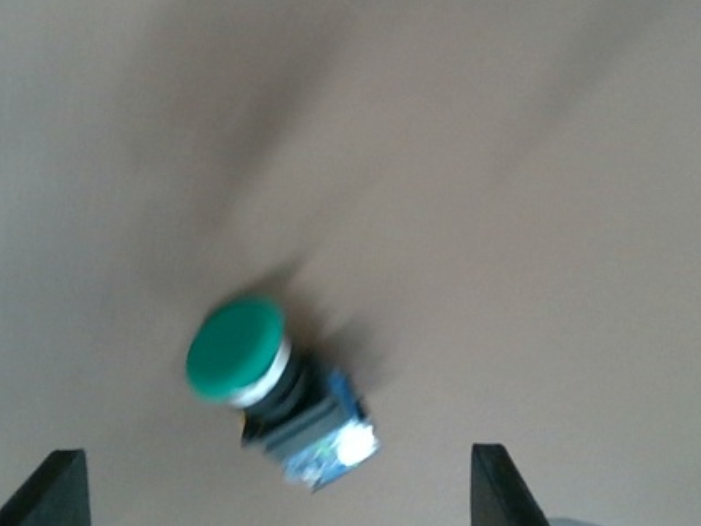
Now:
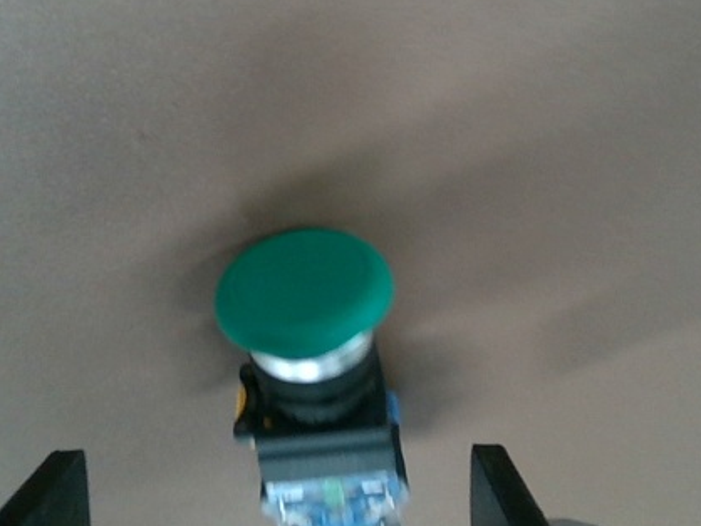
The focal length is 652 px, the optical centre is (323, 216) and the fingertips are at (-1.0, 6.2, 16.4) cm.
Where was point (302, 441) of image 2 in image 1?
[283, 429]
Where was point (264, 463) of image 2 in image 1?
[271, 450]
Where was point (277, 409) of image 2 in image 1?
[259, 418]
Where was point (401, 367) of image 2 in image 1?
[340, 348]
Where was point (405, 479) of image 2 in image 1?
[368, 417]
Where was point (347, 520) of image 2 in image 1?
[342, 459]
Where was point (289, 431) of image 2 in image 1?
[272, 427]
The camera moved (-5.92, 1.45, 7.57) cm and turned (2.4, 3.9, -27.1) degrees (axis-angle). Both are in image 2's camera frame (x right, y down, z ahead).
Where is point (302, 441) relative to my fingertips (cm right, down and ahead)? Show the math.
In image 1: (283, 429)
Lens distortion: small
With the camera's turn undone = (283, 429) rotated by (-2.4, -3.9, 27.1) degrees = (137, 408)
Shift in x = 137 - 302 = -165 px
Pixels from centre = 137 - 323 = -186 px
Depth = (focal length * move right - pixels from centre * move ahead) / shift = (652 * (-5.92) - (-186) * 7.57) / (-165) = (-3859.84 - (-1408.02)) / (-165) = -2451.82 / (-165) = 14.9 cm
Right of the camera = (x - centre x) * depth / focal length = (302 - 323) * 14.9 / 652 = -0.5 cm
Down from the camera = (y - centre y) * depth / focal length = (441 - 216) * 14.9 / 652 = 5.1 cm
From the fingertips = (right, down, depth) - fingertips = (-0.5, 5.1, 14.9) - (-1.0, 6.2, 16.4) = (0.5, -1.1, -1.5) cm
Between the fingers? maybe
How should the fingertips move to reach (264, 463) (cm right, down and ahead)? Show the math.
In image 1: (271, 450)
Lens distortion: small
With the camera's turn undone = (271, 450) rotated by (-2.4, -3.9, 27.1) degrees = (116, 422)
Shift in x = 116 - 264 = -148 px
Pixels from centre = 116 - 323 = -207 px
Depth = (focal length * move right - pixels from centre * move ahead) / shift = (652 * (-5.92) - (-207) * 7.57) / (-148) = (-3859.84 - (-1566.99)) / (-148) = -2292.85 / (-148) = 15.5 cm
Right of the camera = (x - centre x) * depth / focal length = (264 - 323) * 15.5 / 652 = -1.4 cm
Down from the camera = (y - centre y) * depth / focal length = (463 - 216) * 15.5 / 652 = 5.9 cm
From the fingertips = (right, down, depth) - fingertips = (-1.4, 5.9, 15.5) - (-1.0, 6.2, 16.4) = (-0.4, -0.3, -0.9) cm
Between the fingers? yes
